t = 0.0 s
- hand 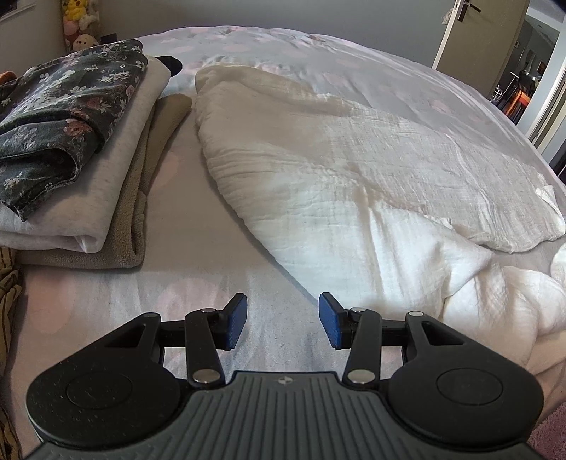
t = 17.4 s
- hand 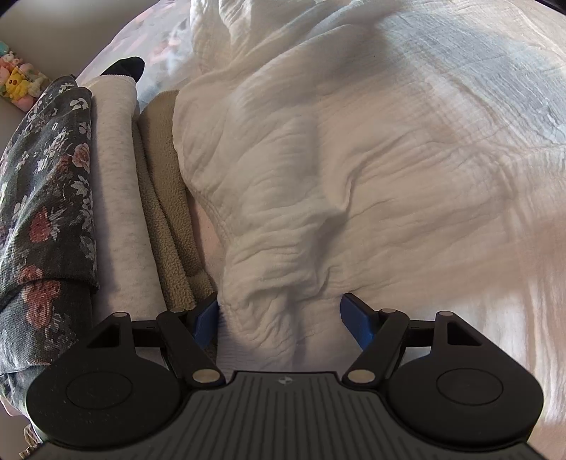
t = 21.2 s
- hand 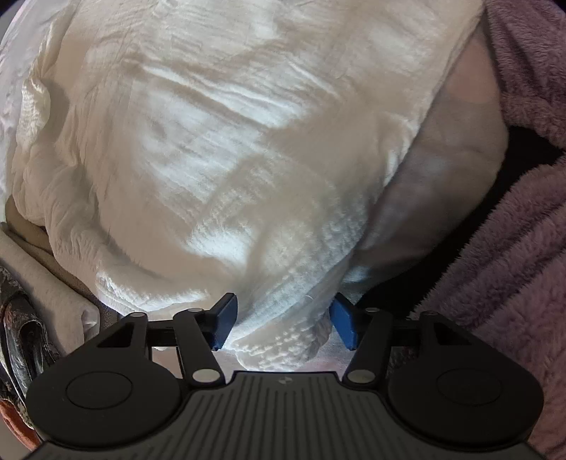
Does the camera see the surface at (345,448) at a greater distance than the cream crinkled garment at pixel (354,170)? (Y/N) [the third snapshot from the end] N
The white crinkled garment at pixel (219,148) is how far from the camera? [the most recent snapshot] 0.140 m
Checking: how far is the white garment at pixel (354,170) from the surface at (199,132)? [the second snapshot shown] 0.104 m
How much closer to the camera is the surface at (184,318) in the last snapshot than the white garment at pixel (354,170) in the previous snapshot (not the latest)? 0.066 m
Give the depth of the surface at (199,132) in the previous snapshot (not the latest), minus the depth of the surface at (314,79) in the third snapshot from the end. -0.323 m
